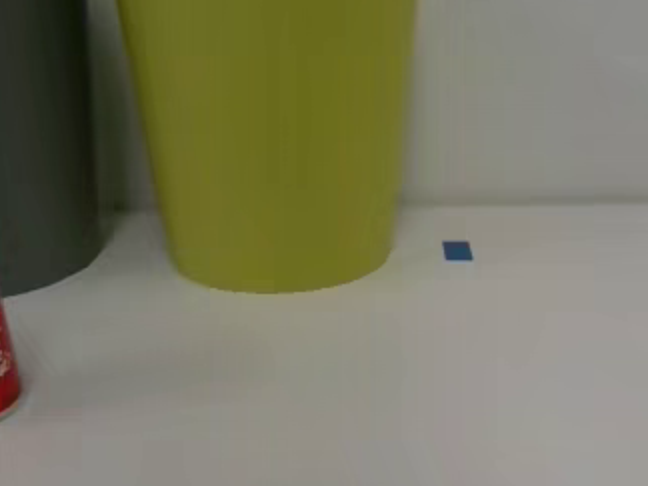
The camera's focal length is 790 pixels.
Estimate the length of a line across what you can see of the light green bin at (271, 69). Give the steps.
Actual size ~ 16.2 cm
Edge pixels: (139, 88), (405, 88)
Size in pixels = 405 - 139 = 266 px
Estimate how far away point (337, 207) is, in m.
0.480
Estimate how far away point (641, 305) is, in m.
0.467
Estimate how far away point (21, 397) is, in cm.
39.1
